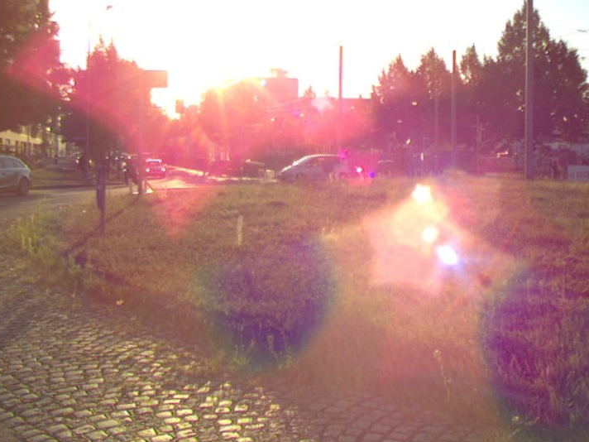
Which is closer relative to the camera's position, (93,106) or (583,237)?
(583,237)

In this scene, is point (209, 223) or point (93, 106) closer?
point (209, 223)

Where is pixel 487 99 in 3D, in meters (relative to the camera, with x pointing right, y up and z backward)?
(16.76, 10.19, -70.44)

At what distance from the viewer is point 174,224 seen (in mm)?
13464

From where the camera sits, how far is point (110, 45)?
237 feet

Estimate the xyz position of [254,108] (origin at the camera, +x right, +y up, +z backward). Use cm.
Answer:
(-370, 1022, -7678)

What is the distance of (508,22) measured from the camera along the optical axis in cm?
7193

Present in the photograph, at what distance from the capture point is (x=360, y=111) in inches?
3075

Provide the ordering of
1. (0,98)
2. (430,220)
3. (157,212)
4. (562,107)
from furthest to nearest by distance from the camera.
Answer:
(562,107)
(0,98)
(157,212)
(430,220)

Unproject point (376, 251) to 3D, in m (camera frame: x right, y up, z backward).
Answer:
(0.97, -0.33, -9.69)

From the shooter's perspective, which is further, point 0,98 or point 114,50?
point 114,50

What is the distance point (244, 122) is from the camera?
246 feet

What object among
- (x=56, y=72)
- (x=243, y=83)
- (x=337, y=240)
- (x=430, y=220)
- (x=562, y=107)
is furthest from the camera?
(x=243, y=83)

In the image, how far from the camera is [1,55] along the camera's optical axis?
43.7 m

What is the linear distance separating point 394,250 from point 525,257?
155 centimetres

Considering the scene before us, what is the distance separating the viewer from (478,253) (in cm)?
961

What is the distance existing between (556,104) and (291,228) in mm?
59998

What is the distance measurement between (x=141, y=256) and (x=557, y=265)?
455cm

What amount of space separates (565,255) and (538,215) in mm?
5272

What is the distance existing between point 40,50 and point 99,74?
27.3m

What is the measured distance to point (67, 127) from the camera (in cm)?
7225

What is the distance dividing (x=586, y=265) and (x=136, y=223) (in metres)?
7.75

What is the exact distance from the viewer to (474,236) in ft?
35.4
